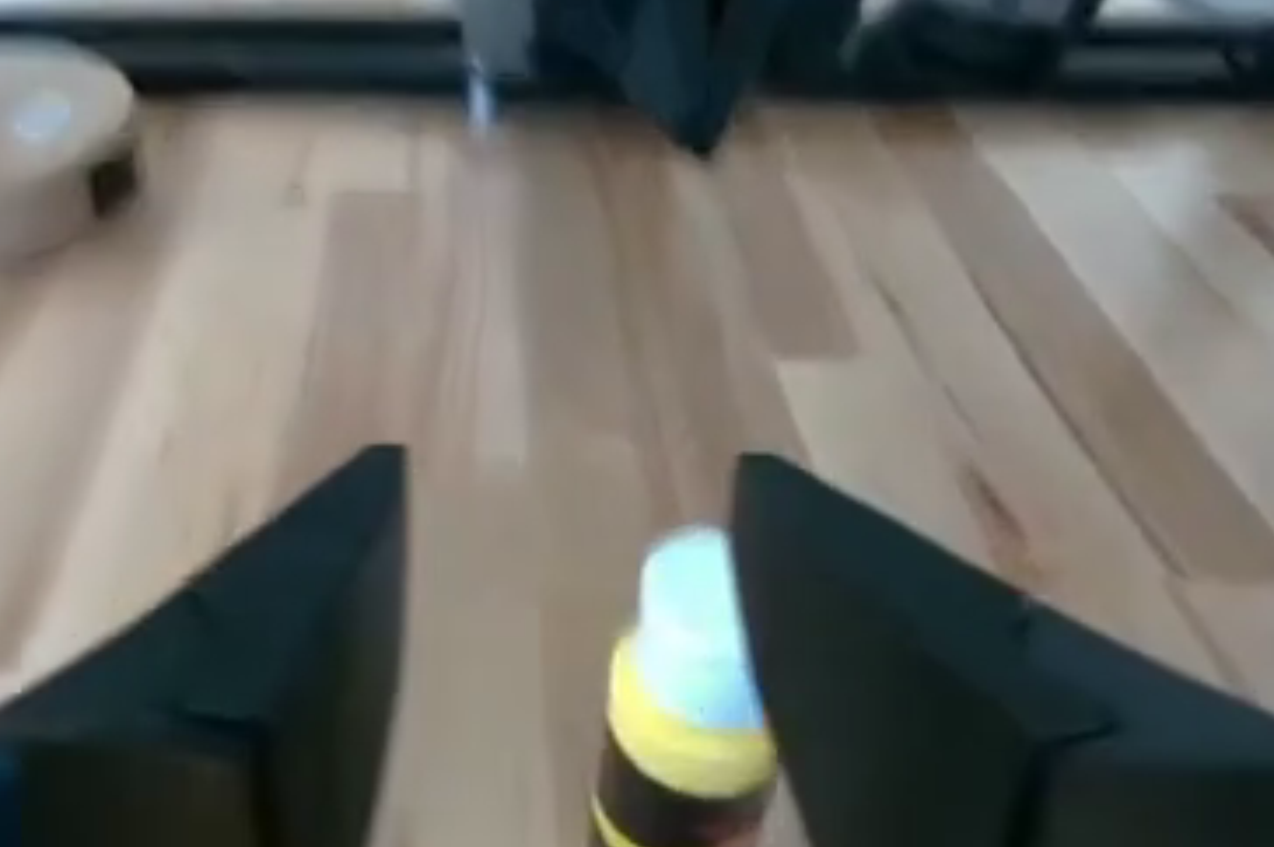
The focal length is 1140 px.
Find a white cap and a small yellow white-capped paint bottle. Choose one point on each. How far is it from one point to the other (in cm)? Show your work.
White cap: at (691, 642), depth ≈ 18.8 cm
Small yellow white-capped paint bottle: at (684, 789), depth ≈ 19.9 cm
Difference in the image plane ≈ 2.9 cm
Depth difference = 19.9 - 18.8 = 1.1 cm
Straight-line distance = √(difference in the image plane² + depth difference²) = √(2.9² + 1.1²) = 3.1 cm
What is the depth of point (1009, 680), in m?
0.06
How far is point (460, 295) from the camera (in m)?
0.43
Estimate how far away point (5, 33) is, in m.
0.59
